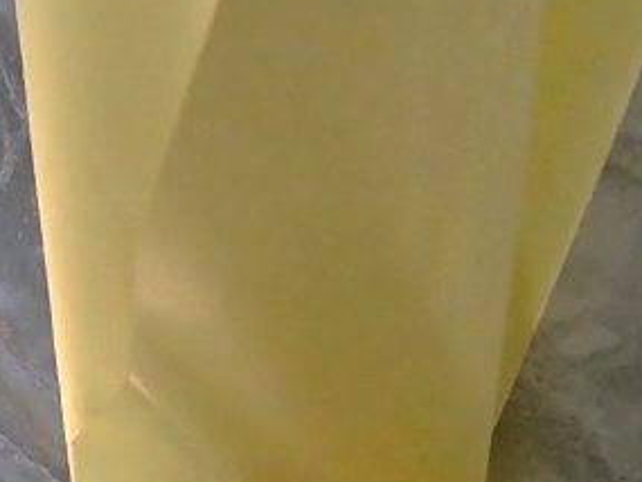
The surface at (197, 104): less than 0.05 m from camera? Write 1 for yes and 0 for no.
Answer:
0
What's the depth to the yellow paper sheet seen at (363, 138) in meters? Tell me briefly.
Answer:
0.075 m from the camera.
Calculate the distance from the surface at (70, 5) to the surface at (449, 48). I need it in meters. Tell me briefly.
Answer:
Roughly 0.049 m in a straight line.
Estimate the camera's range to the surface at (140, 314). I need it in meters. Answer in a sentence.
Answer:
The camera is 0.101 m from the surface at (140, 314).
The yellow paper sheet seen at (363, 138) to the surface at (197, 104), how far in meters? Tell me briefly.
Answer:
Estimated: 0.021 m.
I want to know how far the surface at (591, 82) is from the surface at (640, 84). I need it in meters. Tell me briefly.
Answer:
Best guess: 0.004 m.
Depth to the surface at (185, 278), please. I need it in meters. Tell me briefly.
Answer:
Somewhere near 0.092 m.
